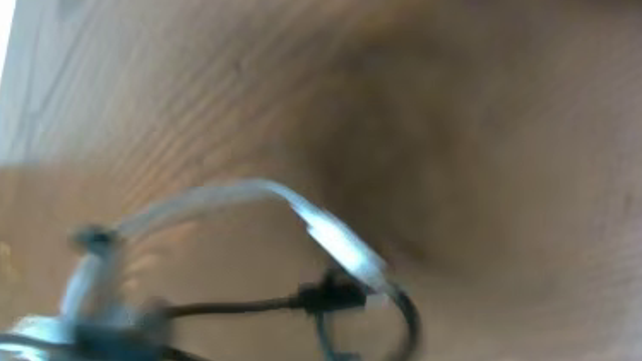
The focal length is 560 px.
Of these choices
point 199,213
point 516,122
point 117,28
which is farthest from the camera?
point 117,28

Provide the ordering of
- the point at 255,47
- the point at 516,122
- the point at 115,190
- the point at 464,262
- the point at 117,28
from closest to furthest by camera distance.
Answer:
the point at 516,122
the point at 464,262
the point at 255,47
the point at 117,28
the point at 115,190

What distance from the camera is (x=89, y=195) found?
0.522 metres

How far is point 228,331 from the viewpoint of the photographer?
37.8cm

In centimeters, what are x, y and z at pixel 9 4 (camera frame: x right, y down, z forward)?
(-34.5, -19.6, 59.0)

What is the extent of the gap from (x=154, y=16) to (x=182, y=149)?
3.61 inches

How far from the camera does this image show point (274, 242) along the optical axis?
1.060ft

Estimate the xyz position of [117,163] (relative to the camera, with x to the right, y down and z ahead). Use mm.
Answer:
(-175, -15, 461)

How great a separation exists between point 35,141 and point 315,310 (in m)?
0.471

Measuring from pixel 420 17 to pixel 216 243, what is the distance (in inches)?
8.14

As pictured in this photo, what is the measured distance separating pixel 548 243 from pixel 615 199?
0.091 ft

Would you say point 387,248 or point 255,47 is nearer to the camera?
point 387,248

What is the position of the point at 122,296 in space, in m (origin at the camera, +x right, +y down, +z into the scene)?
(-0.190, 0.111, 0.507)

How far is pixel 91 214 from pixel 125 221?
0.080 m

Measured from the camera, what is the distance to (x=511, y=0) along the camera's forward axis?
0.204 metres

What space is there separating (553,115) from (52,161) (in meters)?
0.538

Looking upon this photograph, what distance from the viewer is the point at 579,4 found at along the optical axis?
18.9 centimetres

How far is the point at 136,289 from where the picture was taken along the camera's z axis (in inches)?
18.92

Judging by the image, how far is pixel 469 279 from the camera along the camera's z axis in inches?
9.20

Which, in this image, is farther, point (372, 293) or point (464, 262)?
point (372, 293)

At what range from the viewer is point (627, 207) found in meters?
0.189

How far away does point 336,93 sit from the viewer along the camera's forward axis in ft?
0.881

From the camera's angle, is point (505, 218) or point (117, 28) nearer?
point (505, 218)
